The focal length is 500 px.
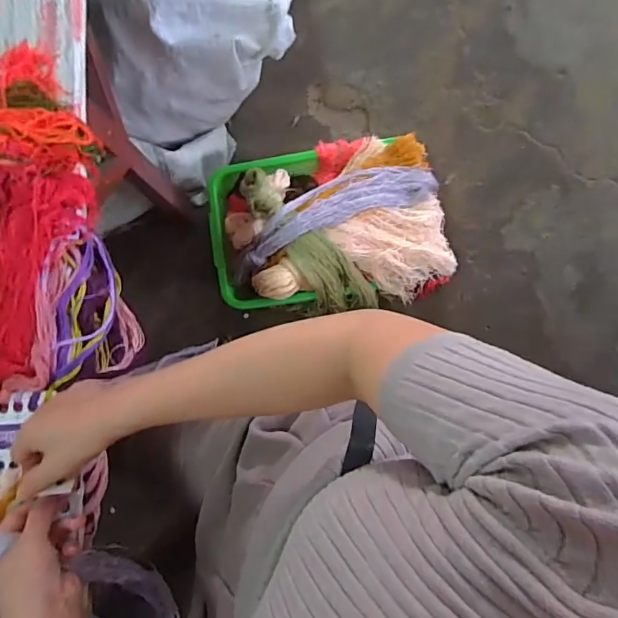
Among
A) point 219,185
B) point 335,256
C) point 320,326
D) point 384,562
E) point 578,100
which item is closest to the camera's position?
point 384,562

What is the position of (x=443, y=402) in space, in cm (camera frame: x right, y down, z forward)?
(7.5, 5.3, 28.0)

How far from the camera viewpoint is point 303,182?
1.075 m

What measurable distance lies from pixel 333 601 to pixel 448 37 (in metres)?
1.290

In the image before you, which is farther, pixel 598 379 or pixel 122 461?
pixel 122 461

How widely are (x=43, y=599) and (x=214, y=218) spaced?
0.780 metres

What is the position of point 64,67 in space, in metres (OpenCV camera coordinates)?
(-0.283, -0.280, 0.577)

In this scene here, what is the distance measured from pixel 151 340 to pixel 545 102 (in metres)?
1.071

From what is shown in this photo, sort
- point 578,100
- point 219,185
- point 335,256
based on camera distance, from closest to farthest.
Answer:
point 335,256 → point 219,185 → point 578,100

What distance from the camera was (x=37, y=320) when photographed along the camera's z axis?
0.508 metres

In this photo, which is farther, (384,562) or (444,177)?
(444,177)

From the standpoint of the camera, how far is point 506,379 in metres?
0.270

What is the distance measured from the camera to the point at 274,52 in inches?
40.16

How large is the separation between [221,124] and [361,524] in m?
1.028

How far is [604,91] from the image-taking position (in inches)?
45.19

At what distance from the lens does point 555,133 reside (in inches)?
46.71

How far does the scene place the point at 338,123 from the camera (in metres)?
1.195

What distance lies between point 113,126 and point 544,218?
903mm

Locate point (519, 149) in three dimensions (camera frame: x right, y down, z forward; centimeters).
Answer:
(48.7, -36.7, 115.2)

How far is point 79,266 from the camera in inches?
20.94

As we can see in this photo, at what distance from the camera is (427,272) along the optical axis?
3.231 ft

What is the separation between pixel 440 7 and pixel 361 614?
1340 millimetres
